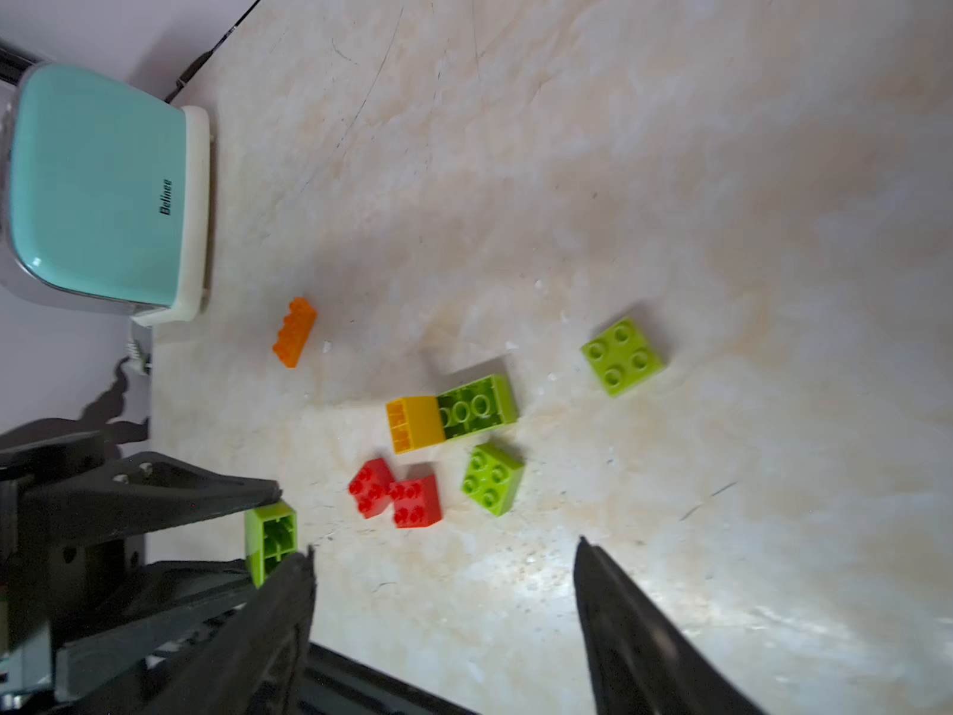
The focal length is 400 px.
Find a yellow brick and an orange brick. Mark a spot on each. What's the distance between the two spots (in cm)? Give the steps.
Yellow brick: pixel (414, 423), depth ≈ 25.8 cm
Orange brick: pixel (295, 330), depth ≈ 40.8 cm
Difference across the image ≈ 14.5 cm
Depth difference = 40.8 - 25.8 = 15.0 cm
Distance = √(difference across the image² + depth difference²) = √(14.5² + 15.0²) = 20.9 cm
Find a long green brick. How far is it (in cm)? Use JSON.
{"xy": [476, 402], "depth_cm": 27.2}
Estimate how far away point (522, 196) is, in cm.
28.4
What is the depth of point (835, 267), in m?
0.187
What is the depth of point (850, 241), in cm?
18.5
